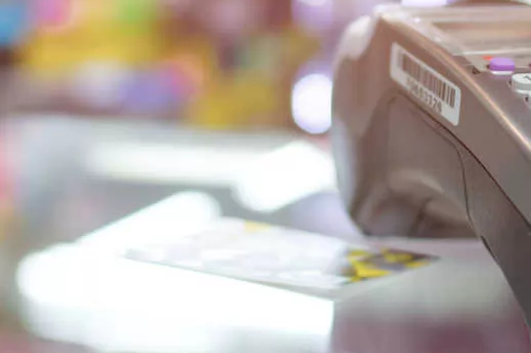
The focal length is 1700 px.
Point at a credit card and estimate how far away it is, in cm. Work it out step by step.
Location: (274, 256)
Endpoints: (127, 247), (431, 261)
Size in the image = √((431 − 127)² + (261 − 247)²) = 304 px
Actual size ≈ 9.4 cm
Distance = focal length × actual size / size in the image = 1700 × 9.4 / 304 = 52.6 cm
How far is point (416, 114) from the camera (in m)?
0.488
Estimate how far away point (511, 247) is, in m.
0.425
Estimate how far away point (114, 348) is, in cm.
44.3
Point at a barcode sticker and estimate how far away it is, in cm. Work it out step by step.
Location: (426, 84)
Endpoints: (392, 54), (460, 115)
Size in the image = √((460 − 392)² + (115 − 54)²) = 91 px
Actual size ≈ 2.6 cm
Distance = focal length × actual size / size in the image = 1700 × 2.6 / 91 = 48.6 cm
